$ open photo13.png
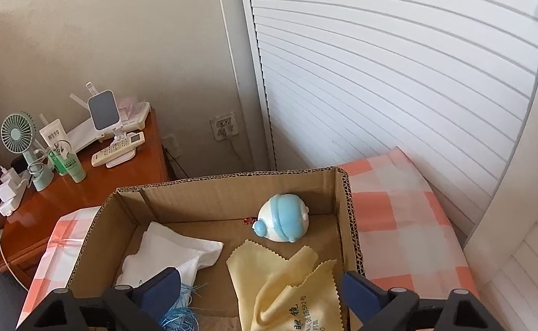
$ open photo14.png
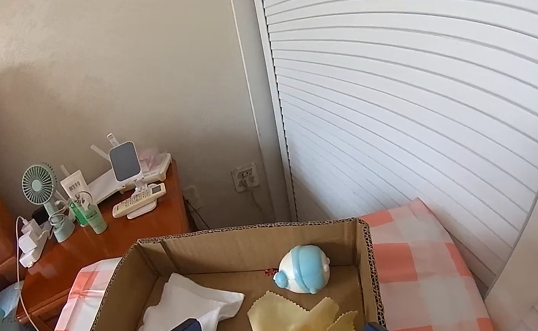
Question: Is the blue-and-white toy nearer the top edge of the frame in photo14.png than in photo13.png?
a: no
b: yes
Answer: a: no

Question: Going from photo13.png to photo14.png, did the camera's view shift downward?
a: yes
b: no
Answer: b: no

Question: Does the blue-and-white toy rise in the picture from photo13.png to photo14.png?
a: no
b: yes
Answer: a: no

